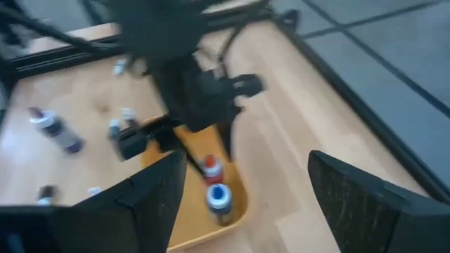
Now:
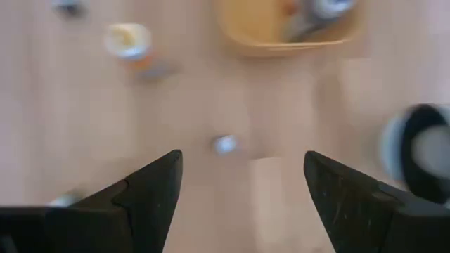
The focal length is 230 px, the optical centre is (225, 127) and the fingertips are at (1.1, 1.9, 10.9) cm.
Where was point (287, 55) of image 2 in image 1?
[223, 234]
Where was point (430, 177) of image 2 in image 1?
out of view
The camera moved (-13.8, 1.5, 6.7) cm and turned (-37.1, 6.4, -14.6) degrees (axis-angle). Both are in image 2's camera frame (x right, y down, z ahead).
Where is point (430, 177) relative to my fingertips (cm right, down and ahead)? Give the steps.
Match in image 1: out of view, so can't triangulate
Estimated depth ~ 22.9 cm
Right of the camera ~ 20.7 cm
Down from the camera ~ 5.1 cm
Offset = (right, down, depth) - fingertips = (20.7, 5.1, 22.9) - (1.1, 1.9, 10.9) = (19.6, 3.2, 12.0) cm
If I closed now, would that point be between the fingertips? no
